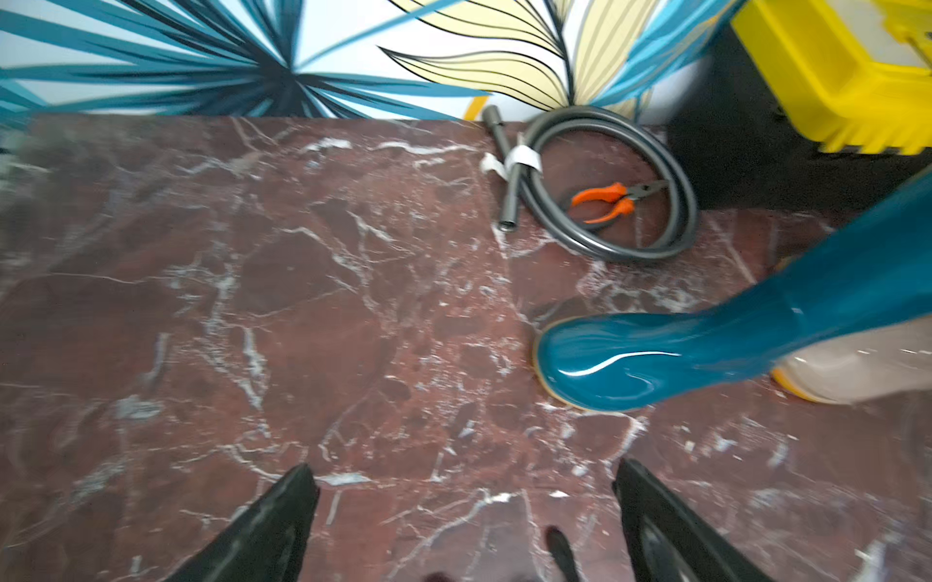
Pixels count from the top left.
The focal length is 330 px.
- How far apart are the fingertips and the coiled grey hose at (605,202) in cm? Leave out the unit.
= 39
